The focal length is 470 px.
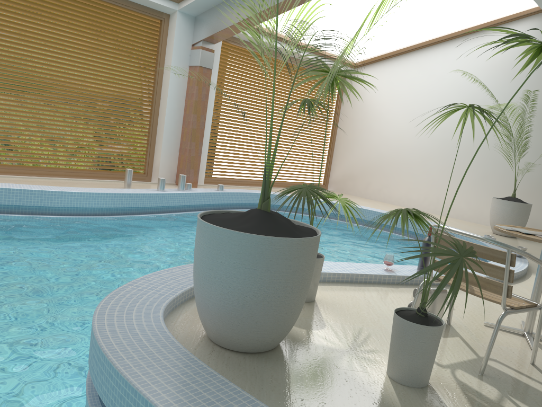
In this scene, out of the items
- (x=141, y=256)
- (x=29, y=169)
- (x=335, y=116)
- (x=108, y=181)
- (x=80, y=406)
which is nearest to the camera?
(x=80, y=406)

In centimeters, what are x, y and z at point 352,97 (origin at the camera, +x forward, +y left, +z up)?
(1202, -208, 272)

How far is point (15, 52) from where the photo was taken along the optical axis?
6937mm

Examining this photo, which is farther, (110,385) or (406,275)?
(406,275)

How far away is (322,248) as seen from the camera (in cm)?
636

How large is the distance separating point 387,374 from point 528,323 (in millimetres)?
1475

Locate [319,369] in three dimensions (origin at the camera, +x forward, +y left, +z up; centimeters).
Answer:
(234, -24, -83)

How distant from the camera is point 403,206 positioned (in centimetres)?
1099

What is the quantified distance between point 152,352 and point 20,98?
6.44 m

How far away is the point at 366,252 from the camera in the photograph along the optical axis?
21.5ft

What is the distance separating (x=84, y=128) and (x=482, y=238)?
700 cm

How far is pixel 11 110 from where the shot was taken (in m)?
7.08

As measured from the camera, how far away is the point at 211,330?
2.38 m

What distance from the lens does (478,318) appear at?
3.53m

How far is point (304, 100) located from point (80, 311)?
209cm

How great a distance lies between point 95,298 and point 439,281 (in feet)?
8.05

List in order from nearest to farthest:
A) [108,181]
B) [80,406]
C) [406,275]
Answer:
[80,406]
[406,275]
[108,181]

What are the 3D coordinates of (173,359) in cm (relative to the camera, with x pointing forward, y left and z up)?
(206, 43, -68)

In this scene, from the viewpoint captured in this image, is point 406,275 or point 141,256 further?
point 141,256

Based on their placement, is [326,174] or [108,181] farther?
[326,174]

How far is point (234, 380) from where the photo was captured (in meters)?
2.12

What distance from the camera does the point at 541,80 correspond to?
899 centimetres

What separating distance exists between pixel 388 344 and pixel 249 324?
0.98 m
